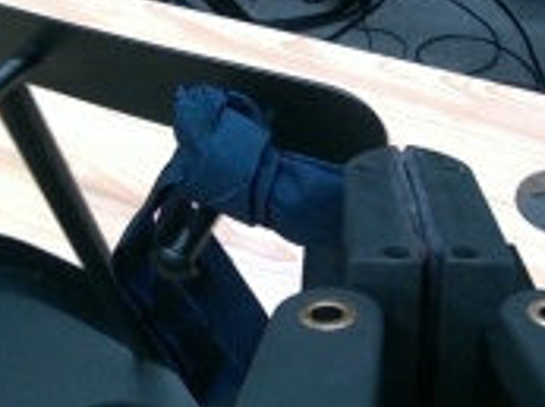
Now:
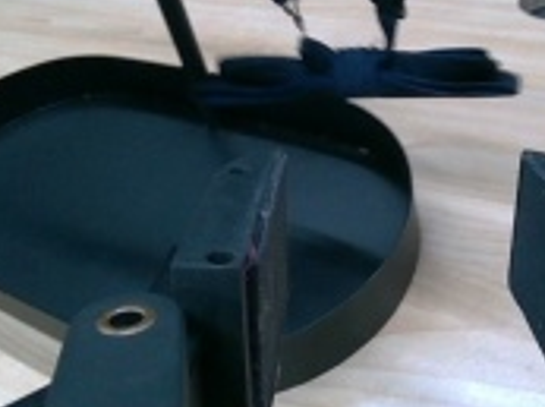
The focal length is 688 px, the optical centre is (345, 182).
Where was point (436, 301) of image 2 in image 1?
out of view
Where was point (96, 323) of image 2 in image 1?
on the gripper
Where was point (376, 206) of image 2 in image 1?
out of view
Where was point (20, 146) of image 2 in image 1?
out of view
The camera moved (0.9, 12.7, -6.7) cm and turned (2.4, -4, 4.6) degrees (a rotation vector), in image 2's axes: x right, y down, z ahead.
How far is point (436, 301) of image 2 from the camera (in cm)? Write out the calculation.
Match in image 1: out of view, so can't triangulate
Estimated depth ≈ 27.2 cm
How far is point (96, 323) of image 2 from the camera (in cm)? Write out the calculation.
Match in image 1: it moves with the camera, so can't triangulate
Estimated depth ≈ 6.9 cm
